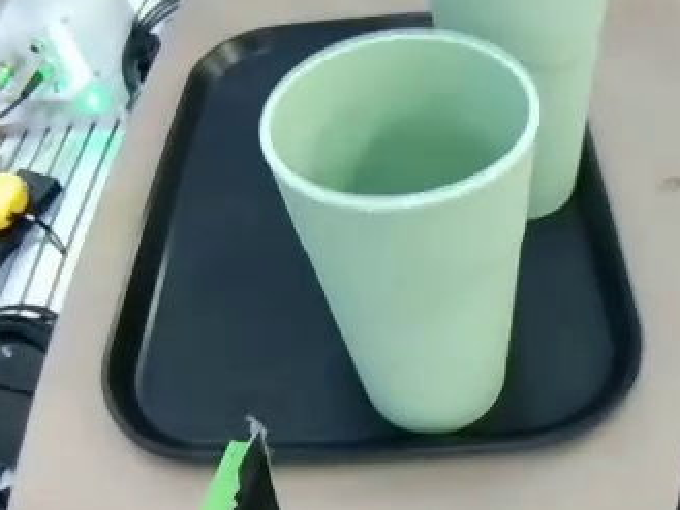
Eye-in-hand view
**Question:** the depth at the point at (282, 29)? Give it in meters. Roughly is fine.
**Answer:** 0.55

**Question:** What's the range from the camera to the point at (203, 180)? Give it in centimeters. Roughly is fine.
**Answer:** 47

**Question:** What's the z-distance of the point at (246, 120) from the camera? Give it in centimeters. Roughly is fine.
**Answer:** 50

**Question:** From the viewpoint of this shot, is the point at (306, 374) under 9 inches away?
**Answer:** no

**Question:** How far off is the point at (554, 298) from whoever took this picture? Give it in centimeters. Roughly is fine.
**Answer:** 36

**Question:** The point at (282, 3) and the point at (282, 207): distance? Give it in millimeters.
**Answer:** 239

